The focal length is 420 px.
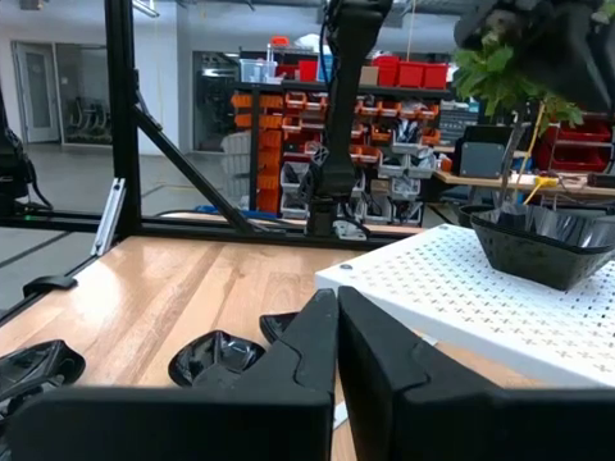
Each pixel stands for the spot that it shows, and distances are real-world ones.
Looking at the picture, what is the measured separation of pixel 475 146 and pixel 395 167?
44.2 cm

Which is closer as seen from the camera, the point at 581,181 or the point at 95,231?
the point at 95,231

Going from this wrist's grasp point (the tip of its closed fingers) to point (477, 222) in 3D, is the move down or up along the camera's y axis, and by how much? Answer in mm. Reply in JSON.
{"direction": "up", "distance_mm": 25}

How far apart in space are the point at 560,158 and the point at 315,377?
168.94 inches

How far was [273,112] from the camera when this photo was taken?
8.290ft

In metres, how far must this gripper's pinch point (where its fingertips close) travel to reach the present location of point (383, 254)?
0.242

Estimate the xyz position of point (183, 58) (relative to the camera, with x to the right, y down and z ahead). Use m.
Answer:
(-1.455, -2.023, 4.759)

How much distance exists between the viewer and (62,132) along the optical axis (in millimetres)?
4776

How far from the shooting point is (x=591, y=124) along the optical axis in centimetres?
375.2

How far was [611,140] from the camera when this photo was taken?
3.651 m

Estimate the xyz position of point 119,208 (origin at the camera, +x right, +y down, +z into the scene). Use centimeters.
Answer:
(-34.4, -4.1, 73.8)

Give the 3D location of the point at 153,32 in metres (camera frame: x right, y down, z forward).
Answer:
(-1.784, -2.284, 4.652)

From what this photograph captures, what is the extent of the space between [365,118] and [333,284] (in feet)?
6.893

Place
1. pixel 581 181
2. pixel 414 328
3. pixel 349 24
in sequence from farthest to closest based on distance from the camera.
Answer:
pixel 581 181 > pixel 349 24 > pixel 414 328

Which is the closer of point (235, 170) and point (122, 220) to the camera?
point (122, 220)

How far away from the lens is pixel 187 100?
487.9 centimetres

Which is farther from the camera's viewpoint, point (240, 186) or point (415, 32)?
point (415, 32)

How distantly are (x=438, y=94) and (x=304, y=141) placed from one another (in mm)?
799

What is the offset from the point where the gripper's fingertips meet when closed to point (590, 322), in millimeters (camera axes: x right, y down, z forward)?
(162, 36, 140)

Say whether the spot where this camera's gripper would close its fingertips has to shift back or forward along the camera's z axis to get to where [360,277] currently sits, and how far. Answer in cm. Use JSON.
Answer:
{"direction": "forward", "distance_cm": 18.6}

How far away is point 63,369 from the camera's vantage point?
356 millimetres

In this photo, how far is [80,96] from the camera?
4.693 metres

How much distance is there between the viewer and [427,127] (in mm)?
2296

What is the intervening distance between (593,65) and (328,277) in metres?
0.262

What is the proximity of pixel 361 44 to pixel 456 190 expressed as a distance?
6.719 ft

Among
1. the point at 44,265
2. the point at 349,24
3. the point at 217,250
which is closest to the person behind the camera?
the point at 349,24

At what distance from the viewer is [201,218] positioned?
0.871 meters
